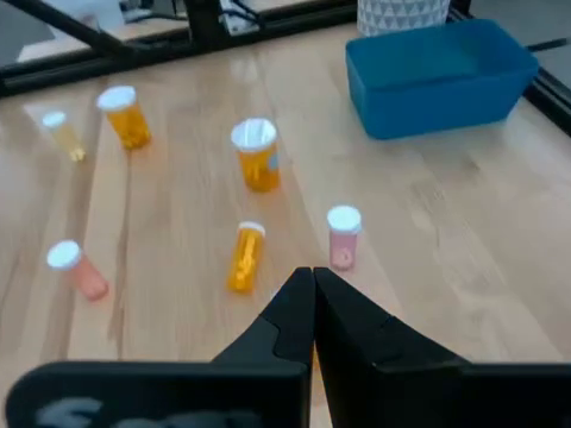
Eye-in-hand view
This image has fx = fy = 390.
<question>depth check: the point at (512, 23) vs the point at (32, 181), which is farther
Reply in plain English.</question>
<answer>The point at (512, 23), it's more distant.</answer>
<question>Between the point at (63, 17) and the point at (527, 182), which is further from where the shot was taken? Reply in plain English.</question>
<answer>That's the point at (63, 17).</answer>
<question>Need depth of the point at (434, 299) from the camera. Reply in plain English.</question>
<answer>Maybe 31.9 cm.</answer>
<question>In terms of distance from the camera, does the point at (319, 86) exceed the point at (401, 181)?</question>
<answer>yep</answer>
